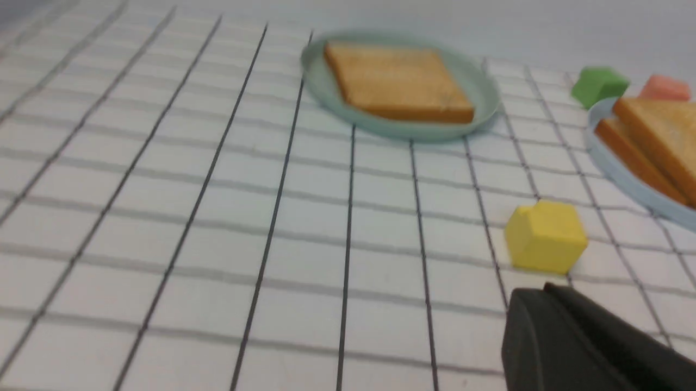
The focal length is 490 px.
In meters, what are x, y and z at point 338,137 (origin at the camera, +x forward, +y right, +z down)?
(0.396, -0.010, -0.052)

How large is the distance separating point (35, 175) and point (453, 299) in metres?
0.265

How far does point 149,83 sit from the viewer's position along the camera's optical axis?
1.324 ft

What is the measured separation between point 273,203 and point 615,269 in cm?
23.5

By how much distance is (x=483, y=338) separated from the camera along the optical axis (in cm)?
27.1

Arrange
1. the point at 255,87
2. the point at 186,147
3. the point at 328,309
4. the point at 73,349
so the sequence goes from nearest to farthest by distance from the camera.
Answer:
1. the point at 73,349
2. the point at 328,309
3. the point at 186,147
4. the point at 255,87

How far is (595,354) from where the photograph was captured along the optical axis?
91mm

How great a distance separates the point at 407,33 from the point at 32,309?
1.481 feet

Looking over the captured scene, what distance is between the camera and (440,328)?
27.0 centimetres

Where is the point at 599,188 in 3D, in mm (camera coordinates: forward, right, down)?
(407, 204, -11)

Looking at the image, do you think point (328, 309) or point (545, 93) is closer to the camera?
point (328, 309)

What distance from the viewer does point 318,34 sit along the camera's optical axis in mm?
535

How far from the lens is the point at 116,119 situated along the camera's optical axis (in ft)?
1.187

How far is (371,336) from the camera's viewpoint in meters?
0.258

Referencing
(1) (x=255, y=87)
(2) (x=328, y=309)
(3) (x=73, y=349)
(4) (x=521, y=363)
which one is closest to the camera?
(4) (x=521, y=363)

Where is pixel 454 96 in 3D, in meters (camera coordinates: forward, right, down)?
(0.443, 0.093, -0.095)

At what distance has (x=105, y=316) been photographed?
23.8cm

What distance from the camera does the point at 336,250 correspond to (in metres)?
0.300

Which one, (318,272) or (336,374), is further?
(318,272)

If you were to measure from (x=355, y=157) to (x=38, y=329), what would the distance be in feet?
0.761

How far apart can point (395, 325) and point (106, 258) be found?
159 millimetres

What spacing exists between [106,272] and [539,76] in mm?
488

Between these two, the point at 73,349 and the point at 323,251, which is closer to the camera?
the point at 73,349
